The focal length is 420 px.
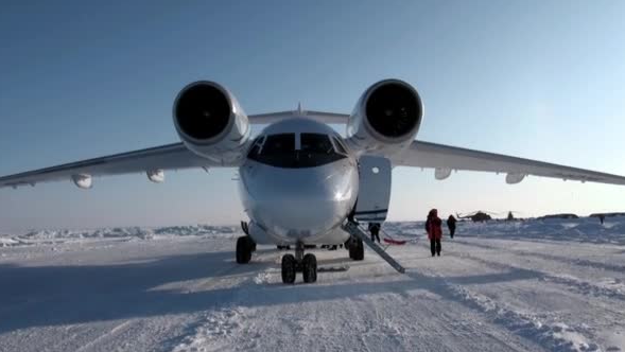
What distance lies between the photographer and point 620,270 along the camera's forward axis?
7069mm

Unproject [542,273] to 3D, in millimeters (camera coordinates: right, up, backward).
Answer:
(3886, -1638, -6984)

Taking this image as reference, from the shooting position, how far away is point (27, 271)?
362 inches

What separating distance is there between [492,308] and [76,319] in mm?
4337

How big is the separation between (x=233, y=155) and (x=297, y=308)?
4191 millimetres

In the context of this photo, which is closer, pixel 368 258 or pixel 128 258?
pixel 368 258

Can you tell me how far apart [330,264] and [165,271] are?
137 inches

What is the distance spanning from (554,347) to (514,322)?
72 cm

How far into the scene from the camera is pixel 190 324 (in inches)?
154

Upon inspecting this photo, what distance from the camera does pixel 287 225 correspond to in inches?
238

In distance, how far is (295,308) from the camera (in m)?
4.62

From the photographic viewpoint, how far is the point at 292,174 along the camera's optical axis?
603cm

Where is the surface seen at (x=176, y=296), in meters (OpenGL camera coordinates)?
(-1.81, -1.60, -5.55)

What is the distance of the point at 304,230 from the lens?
6.16 meters

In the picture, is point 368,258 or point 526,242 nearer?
point 368,258

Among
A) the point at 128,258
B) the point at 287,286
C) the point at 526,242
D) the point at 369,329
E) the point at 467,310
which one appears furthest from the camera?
the point at 526,242

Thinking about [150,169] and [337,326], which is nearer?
[337,326]

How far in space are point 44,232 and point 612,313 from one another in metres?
51.3

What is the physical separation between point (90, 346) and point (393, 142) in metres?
5.94

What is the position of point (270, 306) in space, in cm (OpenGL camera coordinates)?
(-48, -148, -469)

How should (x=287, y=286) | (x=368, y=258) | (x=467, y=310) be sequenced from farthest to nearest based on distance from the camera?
(x=368, y=258) → (x=287, y=286) → (x=467, y=310)

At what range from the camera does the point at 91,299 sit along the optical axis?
17.9 ft

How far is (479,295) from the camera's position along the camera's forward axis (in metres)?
5.09
